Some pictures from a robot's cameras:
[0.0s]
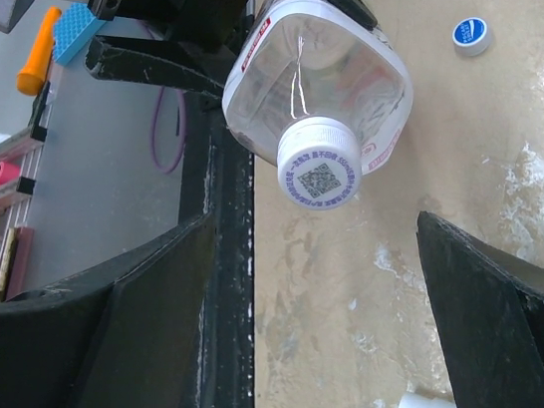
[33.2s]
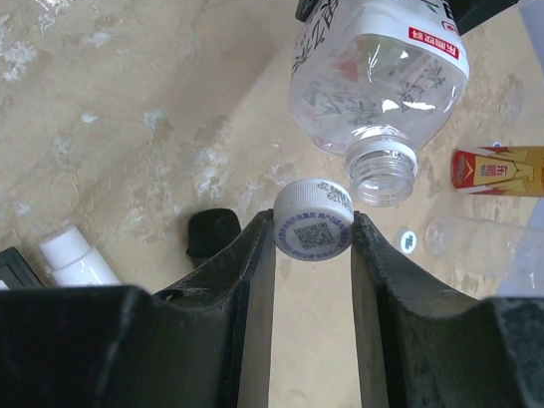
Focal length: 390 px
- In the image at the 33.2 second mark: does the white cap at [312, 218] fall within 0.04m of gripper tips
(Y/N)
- Y.
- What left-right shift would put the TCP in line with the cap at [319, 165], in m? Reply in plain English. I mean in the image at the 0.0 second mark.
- Maybe 0.002m to the right.
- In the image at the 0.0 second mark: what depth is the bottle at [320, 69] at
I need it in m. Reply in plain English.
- That's 0.159m.
